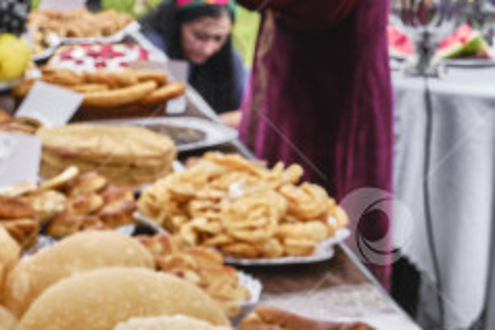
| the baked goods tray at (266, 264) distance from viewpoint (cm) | 295 |
